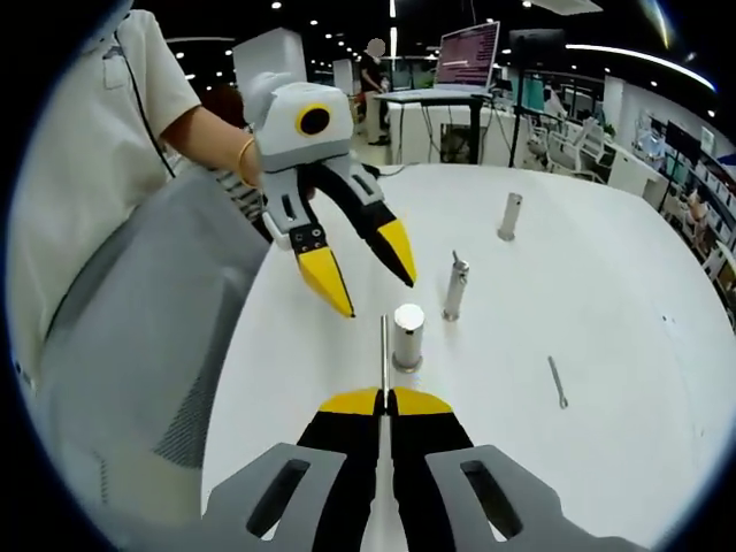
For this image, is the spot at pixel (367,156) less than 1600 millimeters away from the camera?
nope

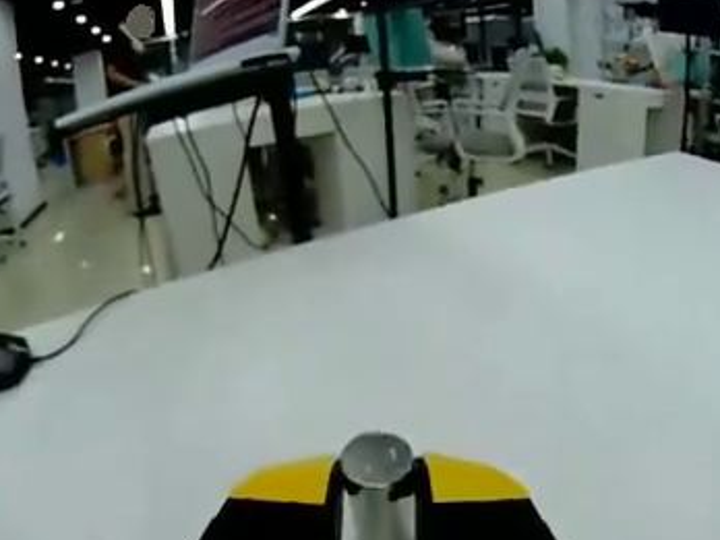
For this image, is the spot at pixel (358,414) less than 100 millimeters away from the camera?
nope

